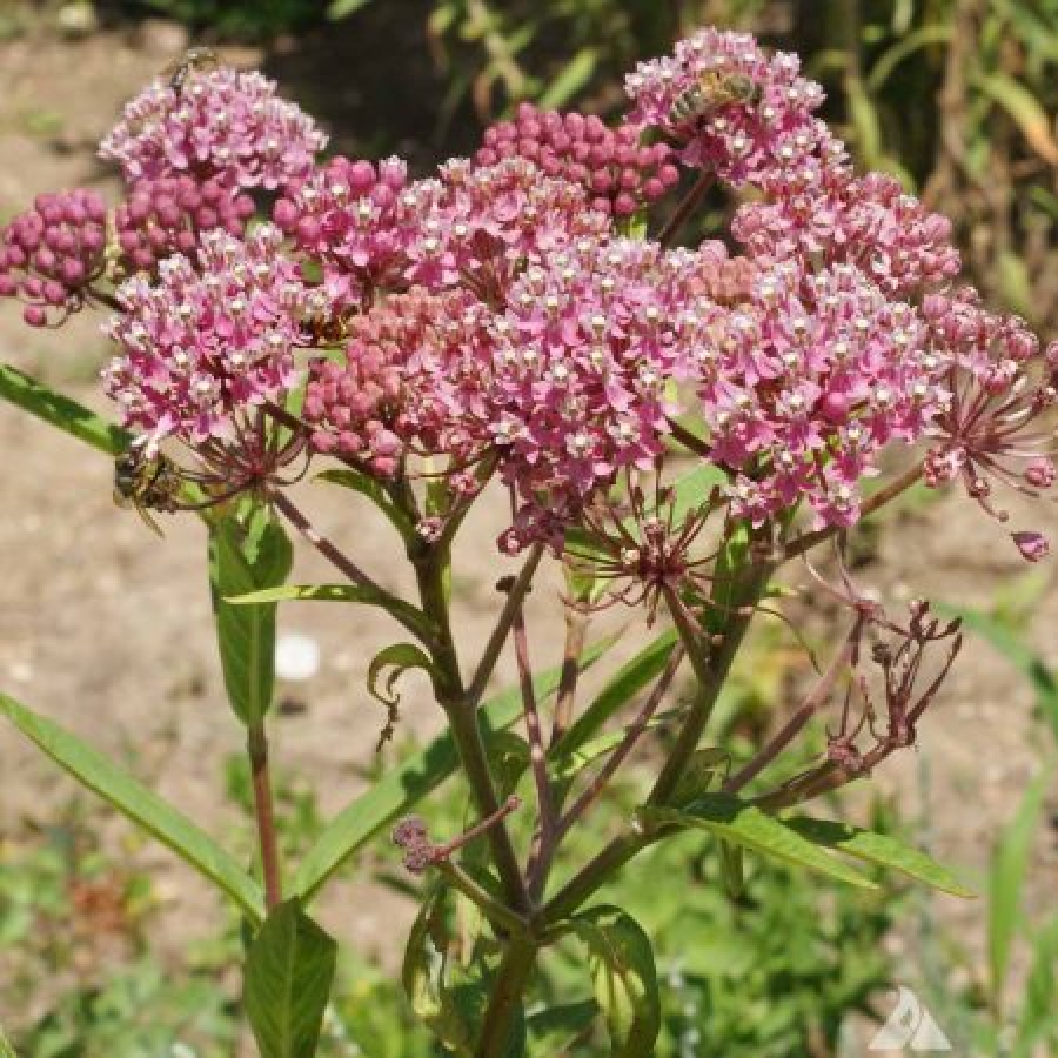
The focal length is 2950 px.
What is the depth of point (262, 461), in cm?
55.6
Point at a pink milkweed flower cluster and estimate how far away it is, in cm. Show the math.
Position in the image: (215, 132)
Opposite edges: (111, 130), (325, 137)
Span in pixels = √((325 − 111)² + (137 − 130)²) = 214 px
True span ≈ 4.5 cm
Depth = focal length × true span ÷ span in pixels = 2950 × 4.5 ÷ 214 = 62.0 cm
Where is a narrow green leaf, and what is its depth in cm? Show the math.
Position in the image: (410, 786)
Opposite edges: (295, 878), (612, 640)
Span in pixels = √((612 − 295)² + (878 − 640)²) = 396 px
True span ≈ 8.4 cm
Depth = focal length × true span ÷ span in pixels = 2950 × 8.4 ÷ 396 = 62.6 cm
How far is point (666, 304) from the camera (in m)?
0.536
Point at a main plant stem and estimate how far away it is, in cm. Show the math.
Position in the image: (466, 715)
Opposite edges: (419, 541), (523, 913)
Span in pixels = √((523 − 419)² + (913 − 541)²) = 386 px
True span ≈ 7.4 cm
Depth = focal length × true span ÷ span in pixels = 2950 × 7.4 ÷ 386 = 56.6 cm
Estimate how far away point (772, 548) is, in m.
0.542
